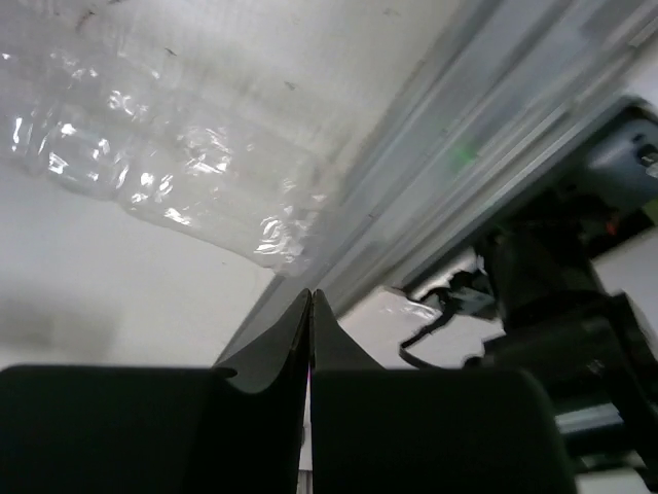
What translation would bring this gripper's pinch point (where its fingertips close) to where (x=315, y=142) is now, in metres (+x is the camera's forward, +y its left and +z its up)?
(0.070, 0.001, 0.077)

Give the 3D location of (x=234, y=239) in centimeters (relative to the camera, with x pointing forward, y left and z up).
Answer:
(28.5, 6.7, 1.0)

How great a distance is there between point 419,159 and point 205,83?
0.432ft

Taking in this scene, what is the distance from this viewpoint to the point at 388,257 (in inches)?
12.89

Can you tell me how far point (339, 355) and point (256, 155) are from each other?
0.165m

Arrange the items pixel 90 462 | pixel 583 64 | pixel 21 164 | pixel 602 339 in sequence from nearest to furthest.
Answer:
pixel 90 462 < pixel 602 339 < pixel 583 64 < pixel 21 164

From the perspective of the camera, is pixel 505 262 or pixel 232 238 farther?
pixel 232 238

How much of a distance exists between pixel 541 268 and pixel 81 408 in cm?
24.8

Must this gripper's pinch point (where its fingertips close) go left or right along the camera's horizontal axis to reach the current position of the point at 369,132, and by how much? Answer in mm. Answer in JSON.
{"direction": "right", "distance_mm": 28}

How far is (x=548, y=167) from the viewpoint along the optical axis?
0.239 metres

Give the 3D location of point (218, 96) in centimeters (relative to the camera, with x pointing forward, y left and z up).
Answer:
(19.8, 5.5, 7.8)

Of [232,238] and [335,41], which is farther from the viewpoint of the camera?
[232,238]

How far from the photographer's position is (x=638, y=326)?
183 millimetres

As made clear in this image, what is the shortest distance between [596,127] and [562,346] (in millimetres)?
121

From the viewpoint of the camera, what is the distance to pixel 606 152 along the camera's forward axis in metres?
0.220

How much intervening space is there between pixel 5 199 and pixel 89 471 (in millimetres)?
298

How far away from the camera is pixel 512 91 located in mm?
215

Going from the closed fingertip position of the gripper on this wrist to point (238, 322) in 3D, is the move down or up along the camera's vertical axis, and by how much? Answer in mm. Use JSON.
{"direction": "down", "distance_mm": 49}

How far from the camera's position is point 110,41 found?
17.7 cm

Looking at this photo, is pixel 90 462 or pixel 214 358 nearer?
pixel 90 462

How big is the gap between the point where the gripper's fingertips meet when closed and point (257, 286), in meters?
0.192

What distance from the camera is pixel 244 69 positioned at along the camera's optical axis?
0.613 ft

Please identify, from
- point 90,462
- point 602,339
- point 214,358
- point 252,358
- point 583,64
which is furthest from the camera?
point 214,358

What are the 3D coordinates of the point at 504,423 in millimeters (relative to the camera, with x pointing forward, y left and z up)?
(31, -14, -13)

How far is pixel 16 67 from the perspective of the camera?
18.7 cm

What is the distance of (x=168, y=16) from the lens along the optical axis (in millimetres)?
169

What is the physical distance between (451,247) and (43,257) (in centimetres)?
30.9
